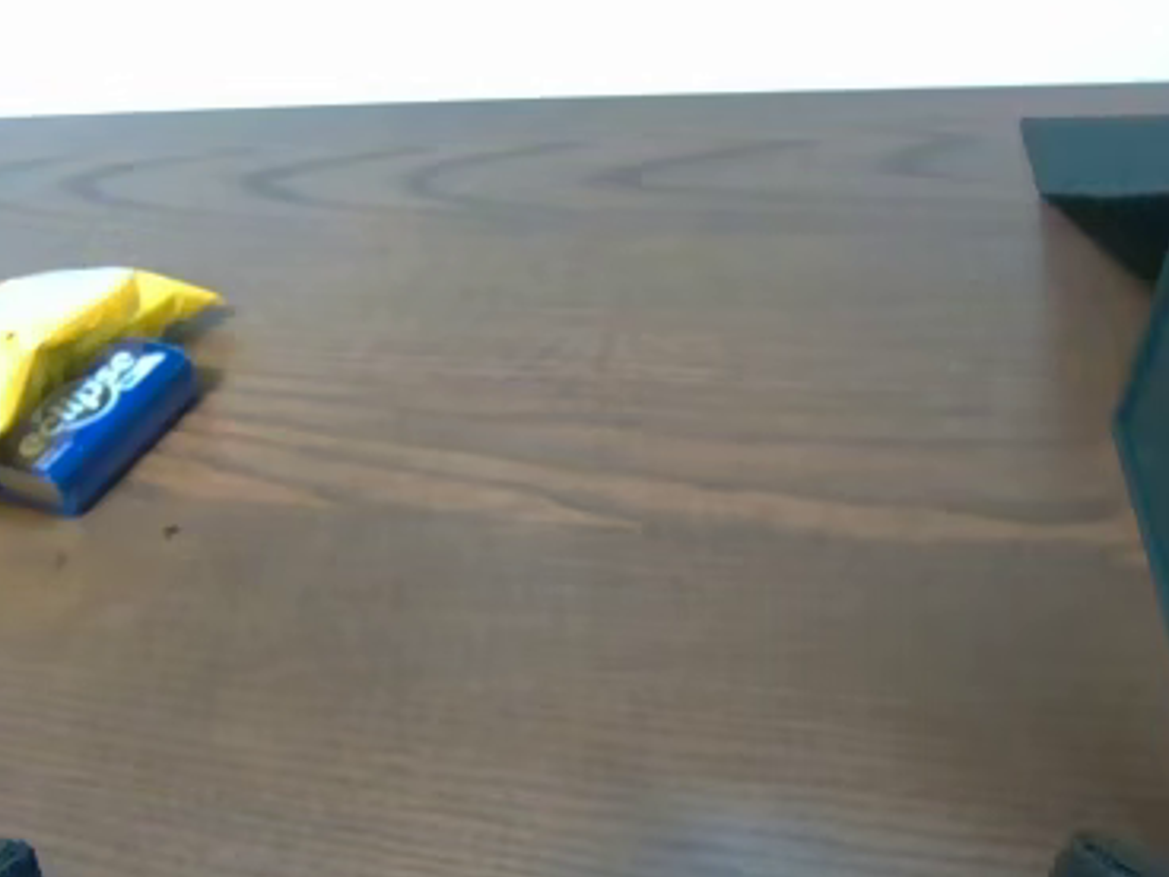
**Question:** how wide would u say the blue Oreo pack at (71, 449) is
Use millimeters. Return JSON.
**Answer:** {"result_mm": 36}

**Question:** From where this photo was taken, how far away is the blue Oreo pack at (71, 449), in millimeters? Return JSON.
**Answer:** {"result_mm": 358}

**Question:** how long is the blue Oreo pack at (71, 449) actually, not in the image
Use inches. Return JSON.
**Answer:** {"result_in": 3.2}

